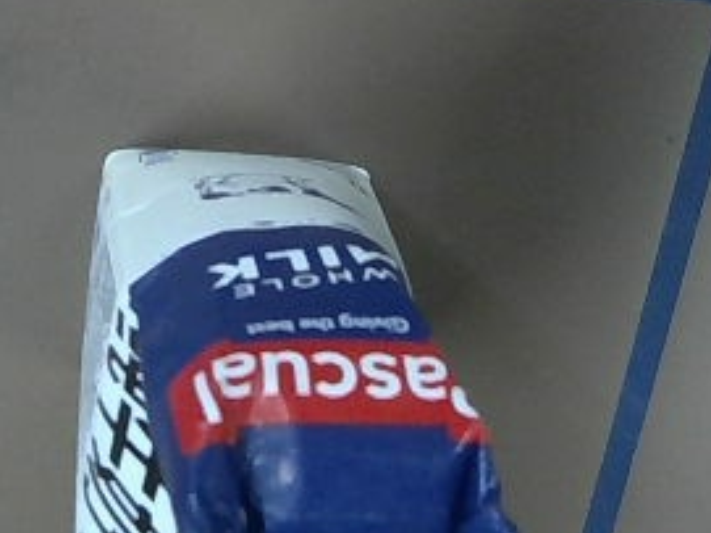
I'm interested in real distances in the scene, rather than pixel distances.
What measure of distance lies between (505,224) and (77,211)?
12.4 cm

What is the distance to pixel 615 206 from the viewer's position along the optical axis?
1.203 ft

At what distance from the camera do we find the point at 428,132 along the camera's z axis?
34.9 cm

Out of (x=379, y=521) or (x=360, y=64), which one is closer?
(x=379, y=521)

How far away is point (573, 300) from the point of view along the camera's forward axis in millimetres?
376

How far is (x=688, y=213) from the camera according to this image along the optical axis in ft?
1.22

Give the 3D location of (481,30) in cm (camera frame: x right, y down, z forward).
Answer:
(3.5, -6.6, 34.1)

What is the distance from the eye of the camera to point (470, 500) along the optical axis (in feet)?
0.61

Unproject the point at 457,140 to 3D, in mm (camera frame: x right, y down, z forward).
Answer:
(29, -36, 351)

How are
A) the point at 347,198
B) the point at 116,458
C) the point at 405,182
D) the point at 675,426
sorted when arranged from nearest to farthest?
the point at 116,458, the point at 347,198, the point at 405,182, the point at 675,426

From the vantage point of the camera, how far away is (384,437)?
18.6cm

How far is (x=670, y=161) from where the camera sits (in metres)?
0.36

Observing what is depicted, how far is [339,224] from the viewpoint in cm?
24.1

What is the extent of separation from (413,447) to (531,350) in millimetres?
198

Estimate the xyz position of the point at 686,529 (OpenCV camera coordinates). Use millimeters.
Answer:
(105, 84, 412)

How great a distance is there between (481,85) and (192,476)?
0.648 feet

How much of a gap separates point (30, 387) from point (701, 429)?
0.683ft

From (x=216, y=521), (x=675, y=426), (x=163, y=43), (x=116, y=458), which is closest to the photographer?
(x=216, y=521)

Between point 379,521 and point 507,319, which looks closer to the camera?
point 379,521

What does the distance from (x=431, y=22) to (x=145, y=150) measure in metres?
0.09

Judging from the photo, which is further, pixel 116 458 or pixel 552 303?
pixel 552 303

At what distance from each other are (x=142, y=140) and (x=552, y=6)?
0.393ft

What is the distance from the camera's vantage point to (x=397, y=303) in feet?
0.67
